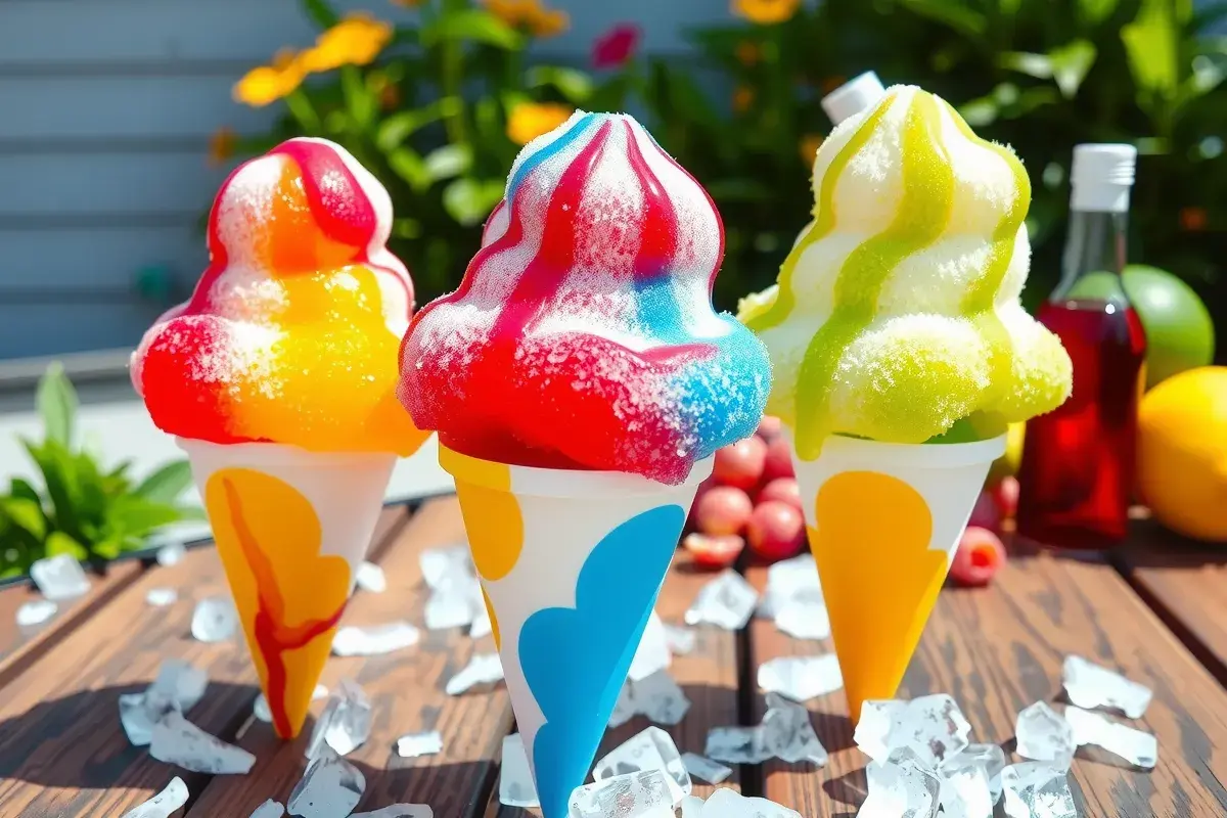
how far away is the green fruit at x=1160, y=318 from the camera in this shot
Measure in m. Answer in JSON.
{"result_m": 0.830}
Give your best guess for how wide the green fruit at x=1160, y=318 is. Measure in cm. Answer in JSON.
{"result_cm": 7.4}
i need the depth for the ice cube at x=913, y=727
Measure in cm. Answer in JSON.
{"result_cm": 55.8}
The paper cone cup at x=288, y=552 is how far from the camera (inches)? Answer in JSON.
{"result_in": 22.1}
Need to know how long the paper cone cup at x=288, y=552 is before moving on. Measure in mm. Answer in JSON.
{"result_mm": 99}
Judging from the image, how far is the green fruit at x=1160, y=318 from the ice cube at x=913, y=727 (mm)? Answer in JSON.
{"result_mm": 357}
